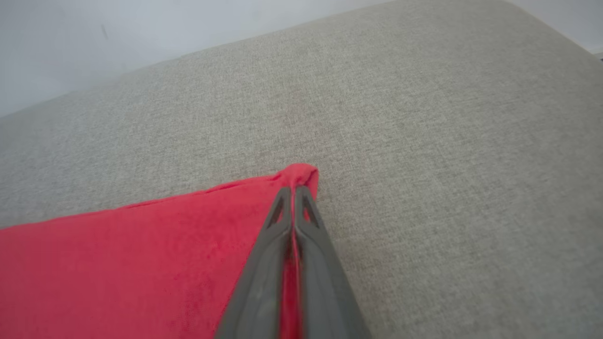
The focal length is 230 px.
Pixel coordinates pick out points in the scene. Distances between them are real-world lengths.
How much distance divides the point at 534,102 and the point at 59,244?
10.81 inches

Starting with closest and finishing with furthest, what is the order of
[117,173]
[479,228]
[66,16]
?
[479,228] < [117,173] < [66,16]

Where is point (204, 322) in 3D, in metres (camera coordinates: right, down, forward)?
(-0.038, 0.053, 0.088)

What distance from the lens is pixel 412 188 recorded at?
10.8 centimetres

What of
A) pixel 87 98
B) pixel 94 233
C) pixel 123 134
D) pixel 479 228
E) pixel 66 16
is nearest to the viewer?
pixel 479 228

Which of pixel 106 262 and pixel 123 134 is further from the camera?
pixel 123 134

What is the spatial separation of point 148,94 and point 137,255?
0.475ft

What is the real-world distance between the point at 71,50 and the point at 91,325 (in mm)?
415

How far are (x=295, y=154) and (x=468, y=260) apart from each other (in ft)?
0.30

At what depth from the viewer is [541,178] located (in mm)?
103

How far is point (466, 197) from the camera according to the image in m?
0.10

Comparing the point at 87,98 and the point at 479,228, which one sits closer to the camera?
the point at 479,228

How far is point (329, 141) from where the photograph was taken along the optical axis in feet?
0.42

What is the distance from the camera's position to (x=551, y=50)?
0.15 m

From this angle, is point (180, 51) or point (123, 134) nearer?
point (123, 134)

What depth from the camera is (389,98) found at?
0.14 meters

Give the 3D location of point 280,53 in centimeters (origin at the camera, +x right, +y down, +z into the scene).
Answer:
(-1.8, -11.0, 18.9)

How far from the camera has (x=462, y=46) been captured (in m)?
0.16

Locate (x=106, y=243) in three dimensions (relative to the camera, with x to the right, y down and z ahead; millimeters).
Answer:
(-98, 29, 111)

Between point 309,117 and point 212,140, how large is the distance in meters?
0.06

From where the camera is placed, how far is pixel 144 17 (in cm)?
30.1

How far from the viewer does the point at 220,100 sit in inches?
6.43

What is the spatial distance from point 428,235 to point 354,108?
8.3 cm
